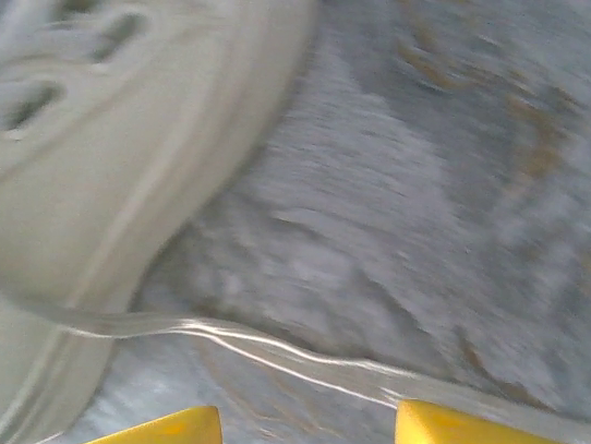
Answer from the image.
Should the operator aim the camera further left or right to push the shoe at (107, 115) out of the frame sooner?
right
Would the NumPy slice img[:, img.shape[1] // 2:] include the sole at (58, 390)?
no
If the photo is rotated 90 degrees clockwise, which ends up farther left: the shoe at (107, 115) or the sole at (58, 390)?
the sole
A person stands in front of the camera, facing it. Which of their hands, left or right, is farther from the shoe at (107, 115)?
left
